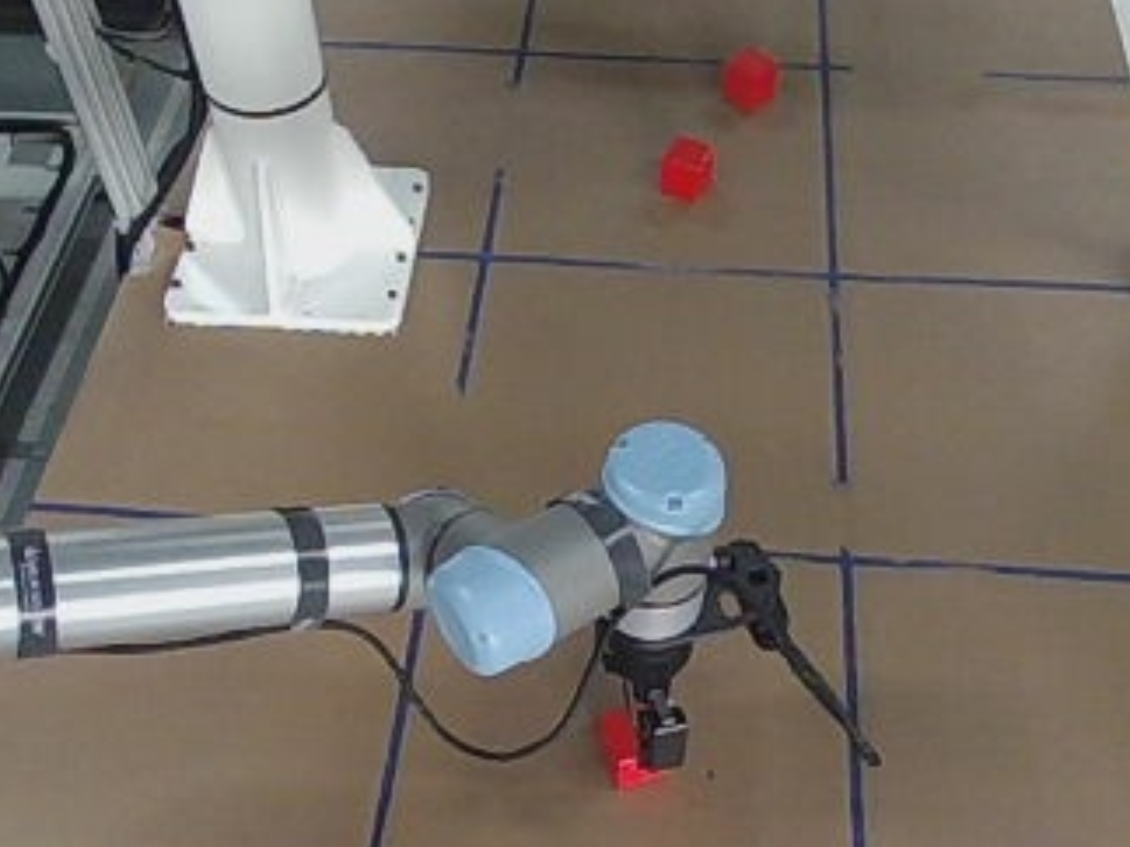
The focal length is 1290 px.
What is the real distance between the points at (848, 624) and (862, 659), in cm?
3.8
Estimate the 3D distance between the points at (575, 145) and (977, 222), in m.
0.496
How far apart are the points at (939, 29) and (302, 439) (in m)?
1.061
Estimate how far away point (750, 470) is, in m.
1.305
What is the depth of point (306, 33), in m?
1.240
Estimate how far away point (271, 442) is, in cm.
132.2
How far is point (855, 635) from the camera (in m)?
1.190
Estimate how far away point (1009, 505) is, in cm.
127.4
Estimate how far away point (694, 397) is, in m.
1.357
